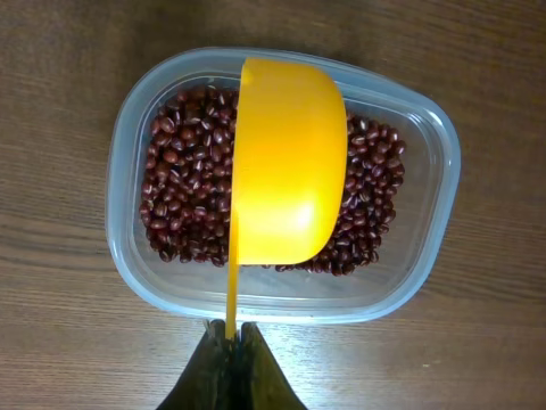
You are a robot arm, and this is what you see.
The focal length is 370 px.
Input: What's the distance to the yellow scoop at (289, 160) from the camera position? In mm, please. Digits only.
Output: 99
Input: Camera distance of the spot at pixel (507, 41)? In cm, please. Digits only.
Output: 26.3
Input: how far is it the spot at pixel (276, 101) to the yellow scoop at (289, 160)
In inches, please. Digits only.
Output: 0.7
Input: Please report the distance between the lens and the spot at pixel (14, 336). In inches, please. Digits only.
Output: 8.5
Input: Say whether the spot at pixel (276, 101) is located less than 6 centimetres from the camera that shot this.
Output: no
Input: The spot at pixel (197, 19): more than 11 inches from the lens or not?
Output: no
